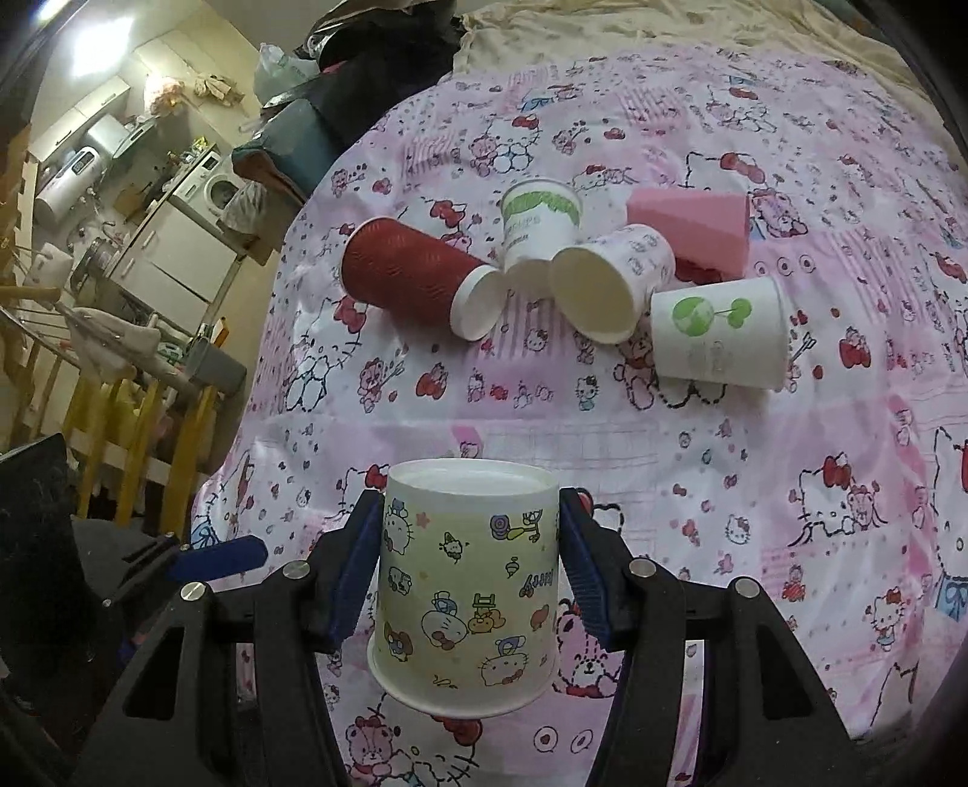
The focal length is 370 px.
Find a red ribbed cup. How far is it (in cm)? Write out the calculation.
Position in the image: (398, 269)
Opposite edges: (407, 318), (438, 239)
Size in the image = sqrt((438 - 407)^2 + (318 - 239)^2) = 85 px
Real size: about 6.7 cm
Depth = focal length * real size / size in the image = 370 * 6.7 / 85 = 29.2 cm
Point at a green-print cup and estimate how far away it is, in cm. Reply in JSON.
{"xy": [724, 332], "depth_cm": 16.1}
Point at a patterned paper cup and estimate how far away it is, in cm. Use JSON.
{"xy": [461, 643], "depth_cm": 8.6}
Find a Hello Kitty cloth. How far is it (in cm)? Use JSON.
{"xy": [703, 501], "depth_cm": 17.8}
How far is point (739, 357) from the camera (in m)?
0.160
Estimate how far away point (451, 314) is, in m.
0.259
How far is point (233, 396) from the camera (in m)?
1.406
